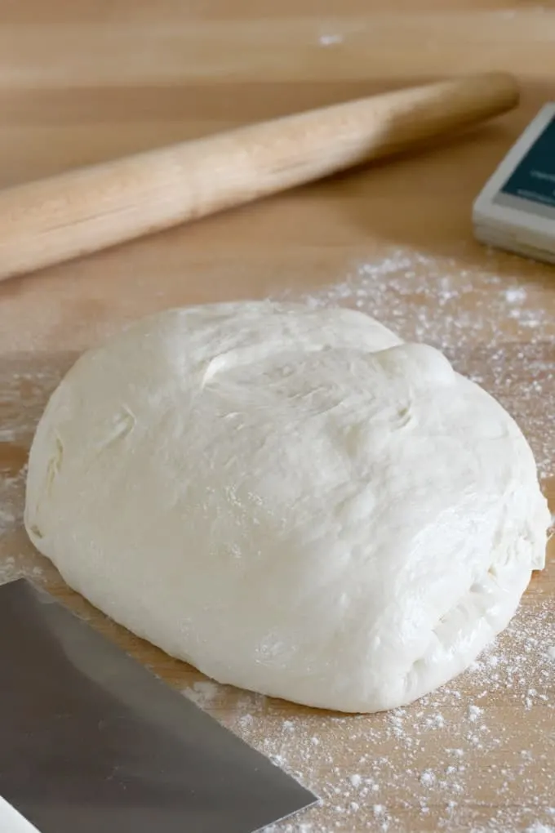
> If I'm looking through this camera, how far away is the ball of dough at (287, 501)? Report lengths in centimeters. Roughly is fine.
around 70 cm
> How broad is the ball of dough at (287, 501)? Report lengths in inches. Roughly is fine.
around 9 in
